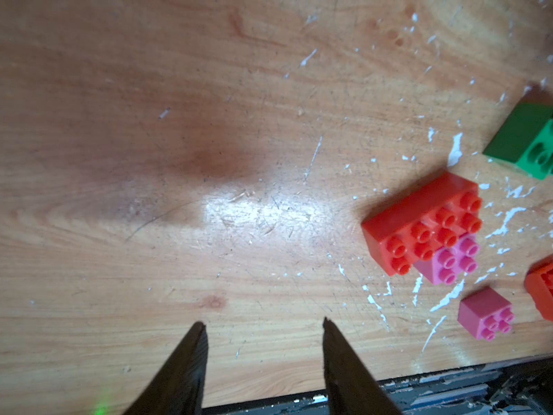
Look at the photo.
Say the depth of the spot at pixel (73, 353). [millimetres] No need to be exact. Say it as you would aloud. one hundred thirty-five millimetres
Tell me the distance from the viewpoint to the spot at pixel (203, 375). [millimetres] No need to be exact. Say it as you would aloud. ninety-three millimetres
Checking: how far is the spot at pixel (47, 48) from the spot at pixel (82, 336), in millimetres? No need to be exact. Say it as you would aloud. one hundred forty-one millimetres
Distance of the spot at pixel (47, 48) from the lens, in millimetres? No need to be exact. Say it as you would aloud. seventy-four millimetres
